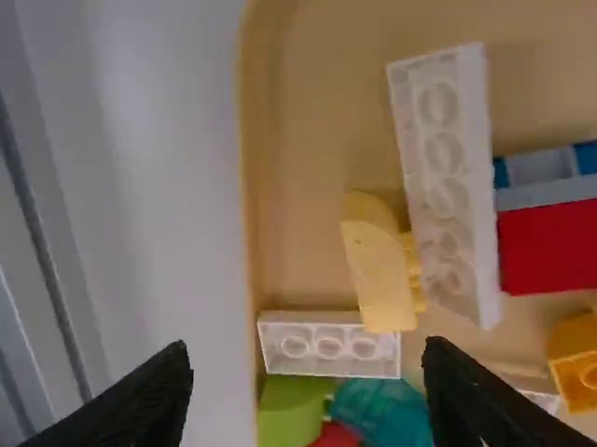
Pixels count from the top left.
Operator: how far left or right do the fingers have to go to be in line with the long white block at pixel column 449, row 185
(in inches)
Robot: 2.0 inches to the right
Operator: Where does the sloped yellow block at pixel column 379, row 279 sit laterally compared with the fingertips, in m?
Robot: 0.026 meters to the right
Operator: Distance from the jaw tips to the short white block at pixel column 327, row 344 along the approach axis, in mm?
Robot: 59 millimeters
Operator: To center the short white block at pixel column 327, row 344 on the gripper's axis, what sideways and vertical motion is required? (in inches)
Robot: 0.4 inches to the right / 2.0 inches down
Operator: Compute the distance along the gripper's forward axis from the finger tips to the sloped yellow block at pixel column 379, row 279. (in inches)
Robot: 1.6 inches
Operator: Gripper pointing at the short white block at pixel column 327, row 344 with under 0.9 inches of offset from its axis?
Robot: no
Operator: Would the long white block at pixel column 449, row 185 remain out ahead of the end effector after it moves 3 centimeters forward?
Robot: yes
